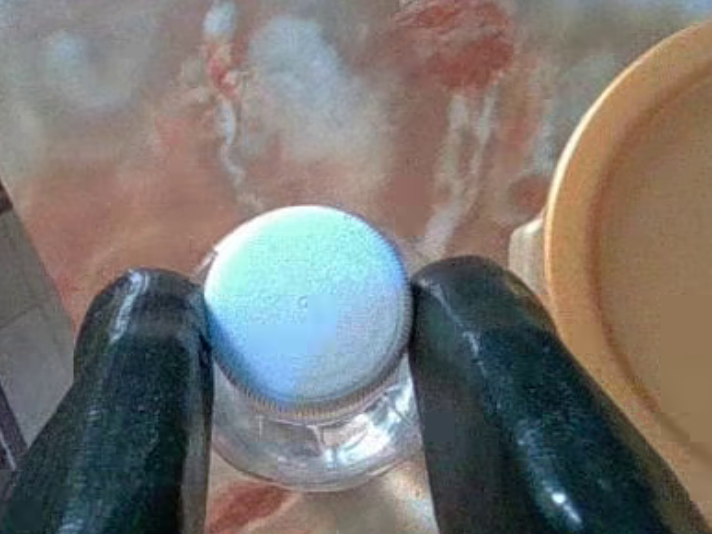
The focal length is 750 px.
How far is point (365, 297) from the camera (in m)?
0.096
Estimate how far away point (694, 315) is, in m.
0.157
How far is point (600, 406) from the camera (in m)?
0.068
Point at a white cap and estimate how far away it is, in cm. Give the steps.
Pixel: (308, 297)
Edge pixels: (292, 206), (326, 408)
Span in the image = √((326 - 292)² + (408 - 206)²) = 205 px
Physical span ≈ 2.7 cm
Distance from the camera = focal length · physical span / span in the image = 750 · 2.7 / 205 = 9.9 cm
